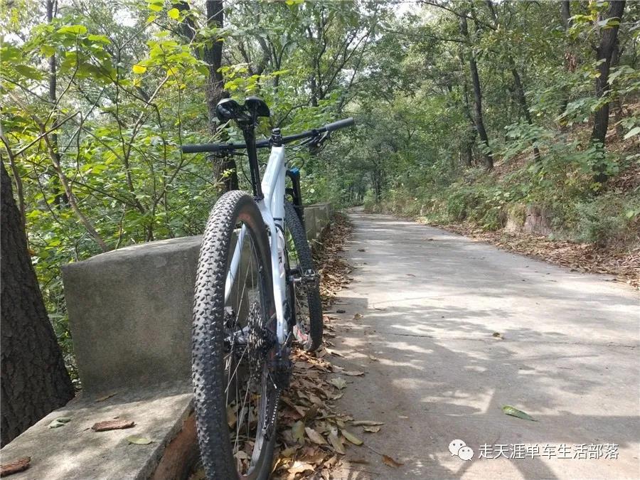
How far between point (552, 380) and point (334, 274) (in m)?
3.60

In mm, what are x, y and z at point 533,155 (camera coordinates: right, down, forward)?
(6015, -2382, 11961)

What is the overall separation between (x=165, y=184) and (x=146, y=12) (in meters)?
3.65

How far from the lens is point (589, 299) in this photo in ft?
15.3

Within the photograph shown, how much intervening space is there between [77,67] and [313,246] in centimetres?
463

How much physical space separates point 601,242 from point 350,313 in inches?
198

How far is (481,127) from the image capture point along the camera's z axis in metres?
16.4

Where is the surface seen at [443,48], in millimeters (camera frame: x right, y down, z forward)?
(5118, -7935, 17625)

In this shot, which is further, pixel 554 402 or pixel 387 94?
pixel 387 94

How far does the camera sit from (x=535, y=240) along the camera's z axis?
28.8 feet

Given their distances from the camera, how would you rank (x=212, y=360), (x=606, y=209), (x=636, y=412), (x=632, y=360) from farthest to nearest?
(x=606, y=209) > (x=632, y=360) > (x=636, y=412) > (x=212, y=360)

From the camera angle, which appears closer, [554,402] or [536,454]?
[536,454]

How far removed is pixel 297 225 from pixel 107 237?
180 centimetres

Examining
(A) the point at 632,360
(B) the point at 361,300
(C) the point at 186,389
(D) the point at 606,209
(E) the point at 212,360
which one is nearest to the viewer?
(E) the point at 212,360

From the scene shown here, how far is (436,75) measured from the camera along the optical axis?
2033 centimetres

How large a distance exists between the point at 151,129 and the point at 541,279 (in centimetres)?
506

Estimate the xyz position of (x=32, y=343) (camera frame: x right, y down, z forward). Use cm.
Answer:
(-143, 51, 211)

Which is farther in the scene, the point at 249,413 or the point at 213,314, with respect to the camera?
the point at 249,413

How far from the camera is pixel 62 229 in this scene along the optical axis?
3504 mm

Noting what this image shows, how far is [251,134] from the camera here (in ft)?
6.77

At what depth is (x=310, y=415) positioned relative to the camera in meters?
2.39

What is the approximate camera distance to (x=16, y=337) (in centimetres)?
205

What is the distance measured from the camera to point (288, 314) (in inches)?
93.6
